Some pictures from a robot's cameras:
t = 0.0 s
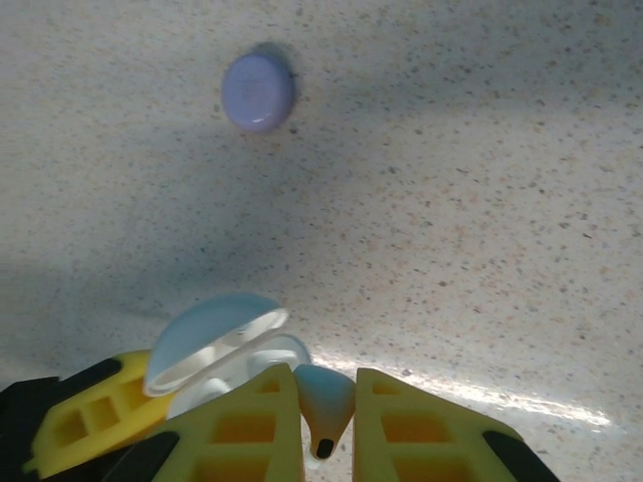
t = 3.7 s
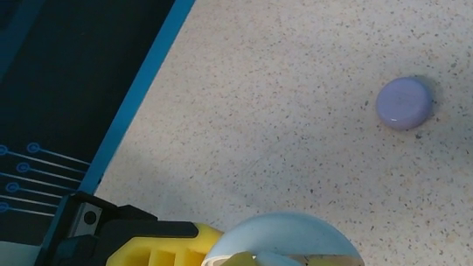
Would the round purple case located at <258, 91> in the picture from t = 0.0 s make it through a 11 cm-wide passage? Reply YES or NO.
YES
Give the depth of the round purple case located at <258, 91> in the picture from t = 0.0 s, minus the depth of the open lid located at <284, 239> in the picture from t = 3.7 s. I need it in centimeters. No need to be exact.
15 cm
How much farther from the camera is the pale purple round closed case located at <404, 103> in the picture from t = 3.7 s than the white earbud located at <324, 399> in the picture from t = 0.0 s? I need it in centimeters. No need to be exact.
22 cm
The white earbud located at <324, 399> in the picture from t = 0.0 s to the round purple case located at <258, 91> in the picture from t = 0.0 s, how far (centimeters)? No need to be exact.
approx. 21 cm
